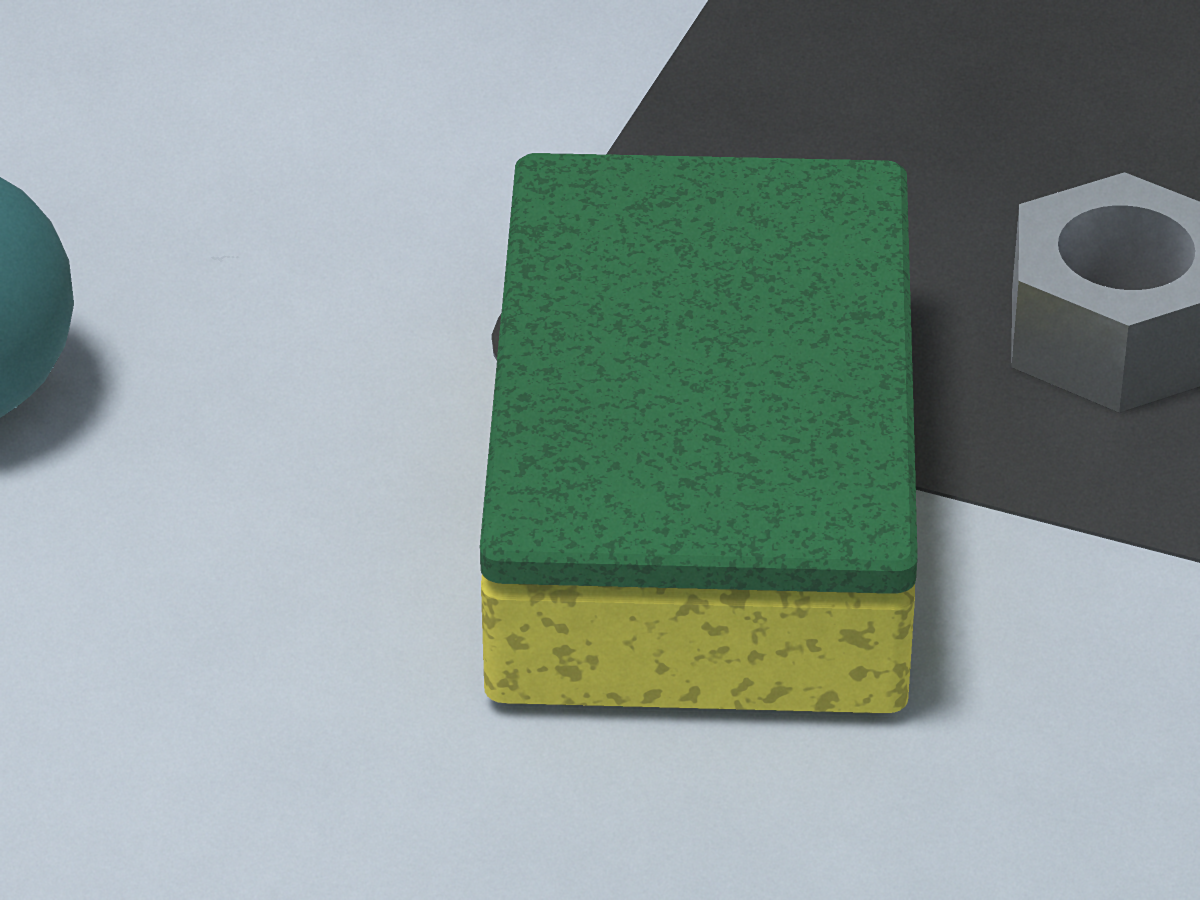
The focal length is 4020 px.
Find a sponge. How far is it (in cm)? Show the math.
Position in the image: (702, 437)
Edge pixels: (491, 428), (913, 437)
Apparent size = sqrt((913 - 491)^2 + (437 - 428)^2) = 422 px
Physical size: about 5.8 cm
Depth = focal length * physical size / apparent size = 4020 * 5.8 / 422 = 55.3 cm
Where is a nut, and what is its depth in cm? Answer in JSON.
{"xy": [1109, 291], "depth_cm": 59.3}
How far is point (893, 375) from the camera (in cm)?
55.9
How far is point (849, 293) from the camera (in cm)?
57.3
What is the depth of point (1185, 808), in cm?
53.8
